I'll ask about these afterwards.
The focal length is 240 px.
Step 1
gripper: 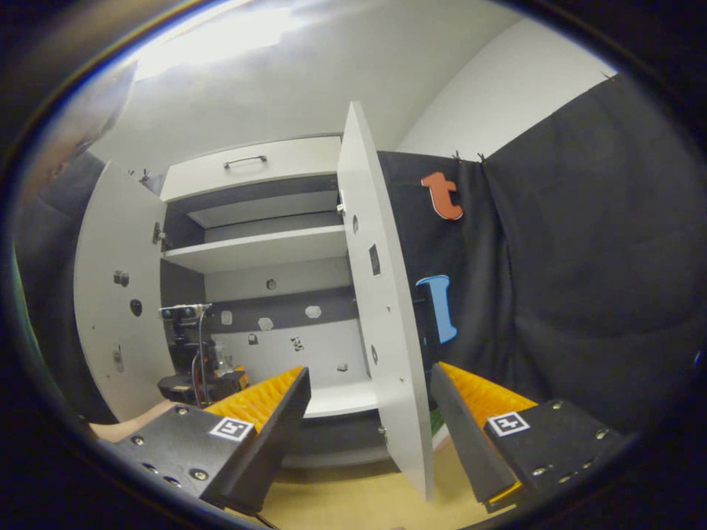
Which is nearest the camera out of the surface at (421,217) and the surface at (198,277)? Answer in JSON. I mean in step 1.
{"answer": "surface at (198,277)"}
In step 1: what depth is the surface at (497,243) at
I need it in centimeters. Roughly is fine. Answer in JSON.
{"answer_cm": 97}
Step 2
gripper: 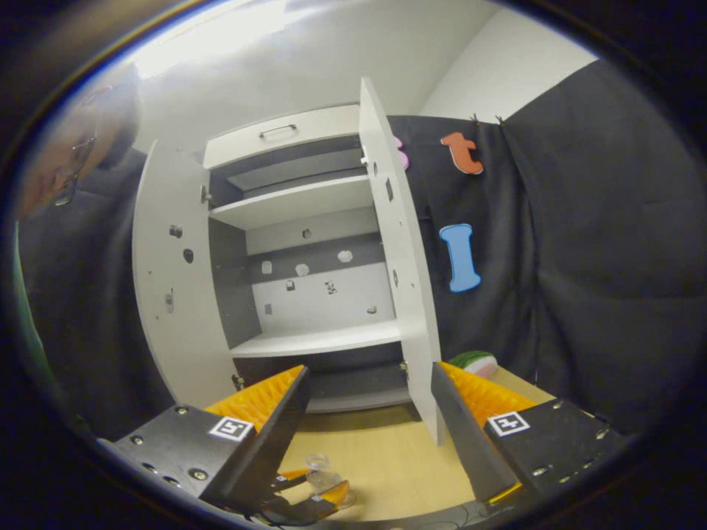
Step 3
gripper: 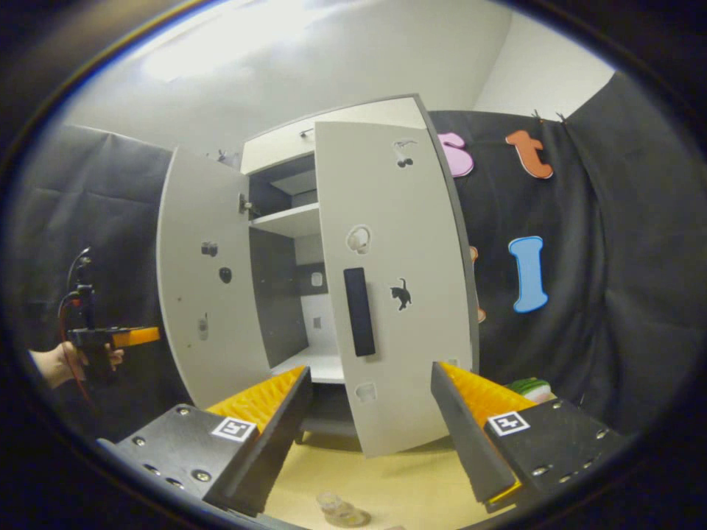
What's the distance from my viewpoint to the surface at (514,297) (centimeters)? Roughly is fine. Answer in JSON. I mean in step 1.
{"answer_cm": 91}
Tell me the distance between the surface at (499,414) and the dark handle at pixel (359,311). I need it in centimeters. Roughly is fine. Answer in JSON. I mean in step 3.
{"answer_cm": 28}
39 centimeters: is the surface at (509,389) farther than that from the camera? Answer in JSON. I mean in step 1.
{"answer": true}
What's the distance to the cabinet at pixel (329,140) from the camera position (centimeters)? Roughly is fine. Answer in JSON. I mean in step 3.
{"answer_cm": 37}
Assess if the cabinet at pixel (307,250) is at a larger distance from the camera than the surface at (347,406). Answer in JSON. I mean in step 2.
{"answer": true}
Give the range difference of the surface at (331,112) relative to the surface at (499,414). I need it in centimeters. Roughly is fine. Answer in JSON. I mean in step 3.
{"answer_cm": 45}
